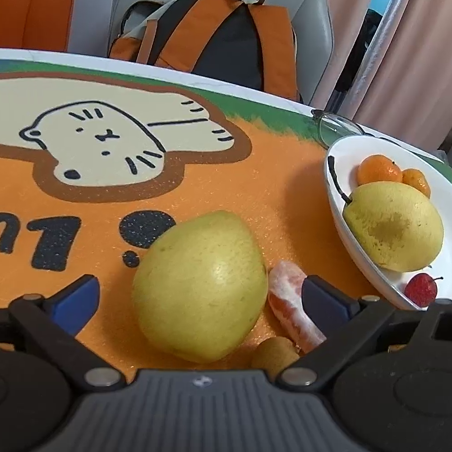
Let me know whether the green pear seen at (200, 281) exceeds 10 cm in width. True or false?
false
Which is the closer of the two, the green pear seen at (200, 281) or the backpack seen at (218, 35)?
the green pear
